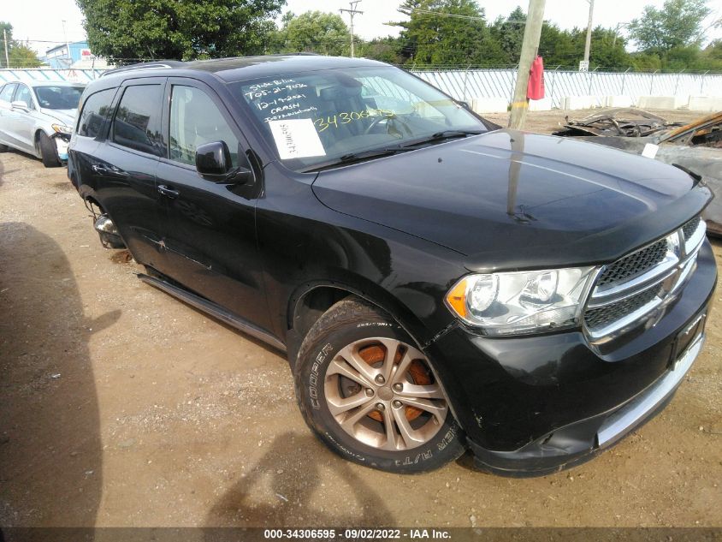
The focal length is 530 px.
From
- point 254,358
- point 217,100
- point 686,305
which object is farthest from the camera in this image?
point 254,358

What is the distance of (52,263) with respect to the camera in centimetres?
556

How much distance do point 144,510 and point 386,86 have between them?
2.79m

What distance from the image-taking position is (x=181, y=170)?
3.21 metres

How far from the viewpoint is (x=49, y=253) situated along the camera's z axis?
5843 mm

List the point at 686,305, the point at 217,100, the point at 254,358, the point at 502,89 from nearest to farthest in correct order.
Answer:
1. the point at 686,305
2. the point at 217,100
3. the point at 254,358
4. the point at 502,89

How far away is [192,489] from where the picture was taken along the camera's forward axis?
250 cm

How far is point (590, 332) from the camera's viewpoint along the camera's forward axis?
1922mm

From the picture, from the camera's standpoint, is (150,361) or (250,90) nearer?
(250,90)

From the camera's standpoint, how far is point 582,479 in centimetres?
243

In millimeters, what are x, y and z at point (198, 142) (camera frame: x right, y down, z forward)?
(-969, -763, 3157)

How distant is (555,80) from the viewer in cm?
3499

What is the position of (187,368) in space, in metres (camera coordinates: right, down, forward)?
(-1.15, 0.65, 3.52)

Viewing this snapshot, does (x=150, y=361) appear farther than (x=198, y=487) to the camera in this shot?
Yes

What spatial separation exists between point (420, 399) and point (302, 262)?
810mm

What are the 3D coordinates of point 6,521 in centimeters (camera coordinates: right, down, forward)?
(-161, 113, 240)

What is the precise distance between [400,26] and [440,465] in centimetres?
6442

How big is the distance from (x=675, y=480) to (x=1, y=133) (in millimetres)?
14066

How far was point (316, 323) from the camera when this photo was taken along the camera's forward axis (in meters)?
2.47

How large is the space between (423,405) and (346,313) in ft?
1.68

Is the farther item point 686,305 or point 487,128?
point 487,128

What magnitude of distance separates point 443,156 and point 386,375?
1.21 meters

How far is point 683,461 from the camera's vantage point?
8.18ft
